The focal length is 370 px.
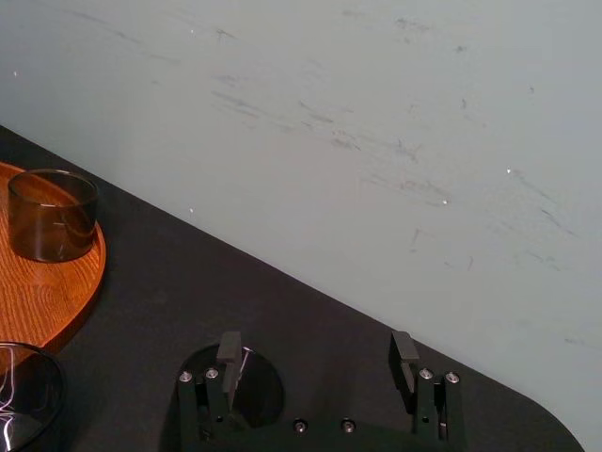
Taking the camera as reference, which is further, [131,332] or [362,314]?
[362,314]

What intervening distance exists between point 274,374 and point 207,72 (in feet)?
1.06

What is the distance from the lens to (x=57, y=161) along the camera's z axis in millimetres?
477

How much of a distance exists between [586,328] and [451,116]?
0.26 m

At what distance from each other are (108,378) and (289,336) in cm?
15.5

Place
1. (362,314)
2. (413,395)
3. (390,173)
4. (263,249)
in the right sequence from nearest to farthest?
(413,395), (390,173), (362,314), (263,249)

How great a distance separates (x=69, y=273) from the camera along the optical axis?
314mm

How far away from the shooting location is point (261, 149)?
0.41m

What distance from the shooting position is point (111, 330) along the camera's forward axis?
11.24 inches

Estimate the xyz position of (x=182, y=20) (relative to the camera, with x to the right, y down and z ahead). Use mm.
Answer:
(-129, -225, 391)

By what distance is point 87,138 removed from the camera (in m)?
0.48

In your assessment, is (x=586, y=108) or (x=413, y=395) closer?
(x=413, y=395)

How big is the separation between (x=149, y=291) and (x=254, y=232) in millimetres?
150

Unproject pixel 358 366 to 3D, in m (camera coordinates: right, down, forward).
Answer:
(0.052, 0.127, 0.347)

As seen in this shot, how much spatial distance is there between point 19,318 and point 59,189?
131mm

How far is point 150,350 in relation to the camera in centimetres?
28.3

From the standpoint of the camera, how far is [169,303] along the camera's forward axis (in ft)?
1.09

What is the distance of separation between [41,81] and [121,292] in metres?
0.34

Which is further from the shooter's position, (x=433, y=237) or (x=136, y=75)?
(x=136, y=75)

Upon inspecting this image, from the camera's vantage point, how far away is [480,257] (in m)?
0.38

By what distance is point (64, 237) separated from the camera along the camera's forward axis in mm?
312

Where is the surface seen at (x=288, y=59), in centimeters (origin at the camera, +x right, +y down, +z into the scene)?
(-1.5, -17.3, 37.1)

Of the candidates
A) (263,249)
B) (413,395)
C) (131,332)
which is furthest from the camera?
(263,249)
